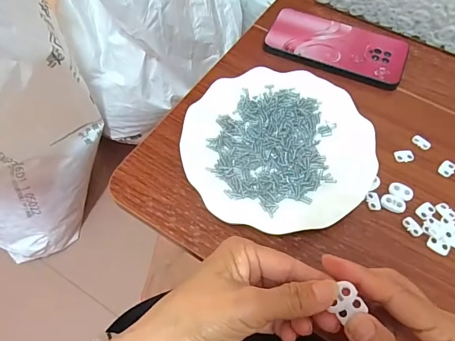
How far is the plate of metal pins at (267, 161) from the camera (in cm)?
37.9
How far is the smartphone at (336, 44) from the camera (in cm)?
46.1
